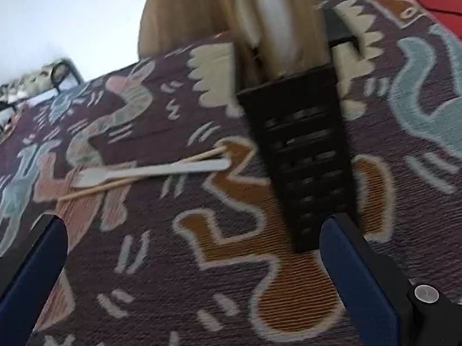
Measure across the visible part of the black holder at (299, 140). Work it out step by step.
Physical size ≈ 4.2 cm
Edge pixels: (261, 157), (348, 141)
Size in the image = √((348 - 261)² + (157 - 141)²) = 88 px
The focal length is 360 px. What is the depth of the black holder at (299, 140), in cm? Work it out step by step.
Distance from the camera = focal length · physical size / size in the image = 360 · 4.2 / 88 = 17.2 cm
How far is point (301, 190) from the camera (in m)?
0.18
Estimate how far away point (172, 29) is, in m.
0.74
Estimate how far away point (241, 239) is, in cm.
23.7
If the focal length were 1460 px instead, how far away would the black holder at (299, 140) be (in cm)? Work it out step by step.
Distance from the camera = focal length · physical size / size in the image = 1460 · 4.2 / 88 = 69.7 cm
